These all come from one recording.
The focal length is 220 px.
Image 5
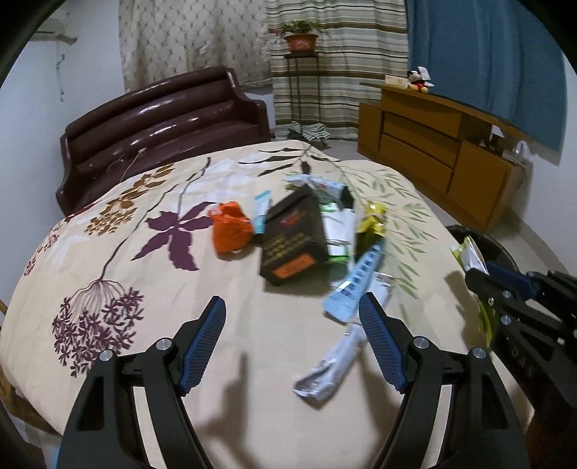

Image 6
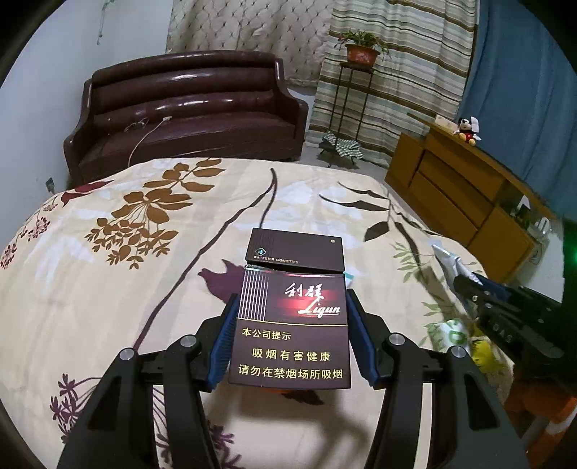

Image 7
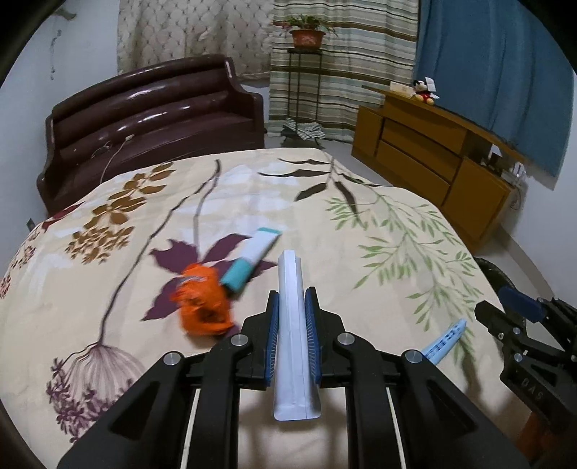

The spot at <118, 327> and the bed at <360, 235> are 264 mm apart.
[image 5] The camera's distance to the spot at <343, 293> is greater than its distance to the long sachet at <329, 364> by 40 mm.
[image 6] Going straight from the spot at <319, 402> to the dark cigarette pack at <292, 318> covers 81 mm.
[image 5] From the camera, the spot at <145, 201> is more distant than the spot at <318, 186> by 60 mm.
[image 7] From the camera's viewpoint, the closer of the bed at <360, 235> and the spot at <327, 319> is the spot at <327, 319>.
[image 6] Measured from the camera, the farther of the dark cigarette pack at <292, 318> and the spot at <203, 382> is the dark cigarette pack at <292, 318>.
